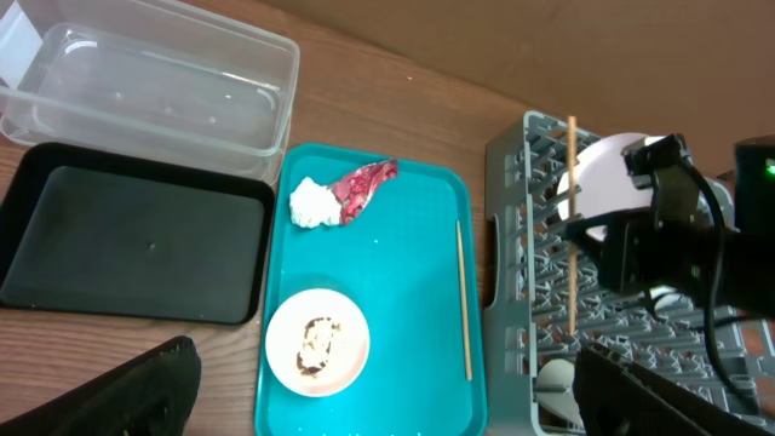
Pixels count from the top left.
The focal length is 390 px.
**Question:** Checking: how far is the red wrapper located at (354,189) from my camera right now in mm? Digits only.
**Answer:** 555

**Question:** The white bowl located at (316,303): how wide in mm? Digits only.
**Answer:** 122

